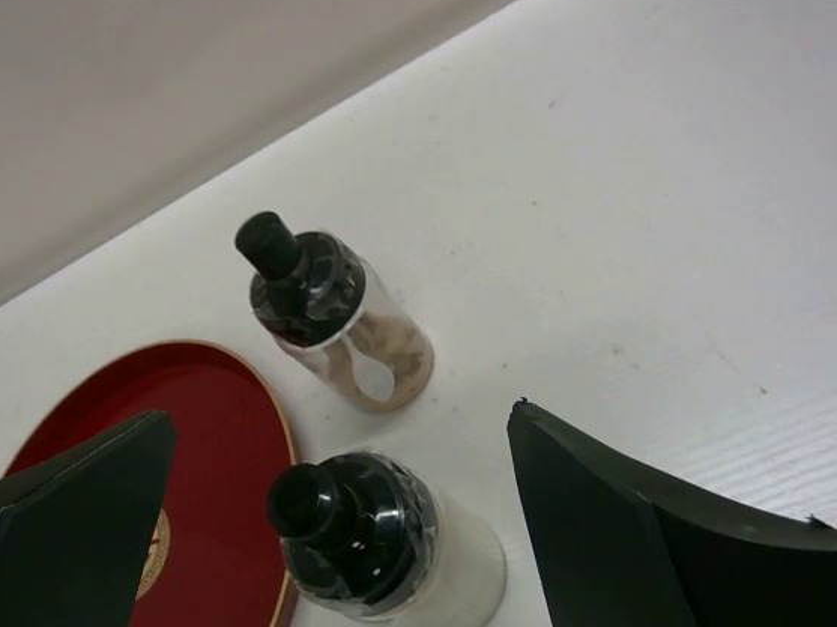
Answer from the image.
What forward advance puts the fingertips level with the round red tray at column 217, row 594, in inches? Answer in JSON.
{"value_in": 1.2}
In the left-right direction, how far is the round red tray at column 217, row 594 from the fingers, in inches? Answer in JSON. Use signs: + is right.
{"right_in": -3.1}
